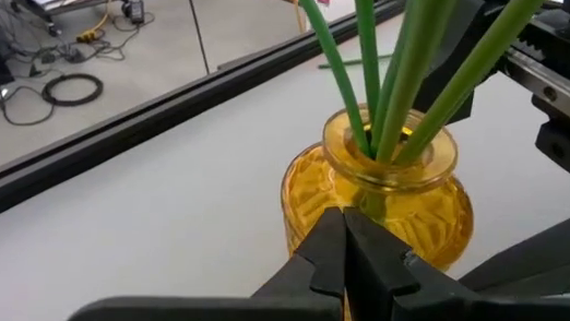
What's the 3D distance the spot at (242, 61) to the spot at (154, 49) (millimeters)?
roughly 2230 millimeters

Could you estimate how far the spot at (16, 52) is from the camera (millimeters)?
roughly 2149 millimeters

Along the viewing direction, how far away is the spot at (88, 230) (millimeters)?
roughly 208 millimeters

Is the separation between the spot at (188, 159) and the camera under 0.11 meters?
no

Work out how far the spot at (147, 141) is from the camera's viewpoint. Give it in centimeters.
roughly 27.0 centimeters

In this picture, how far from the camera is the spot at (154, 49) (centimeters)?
roughly 233.5 centimeters

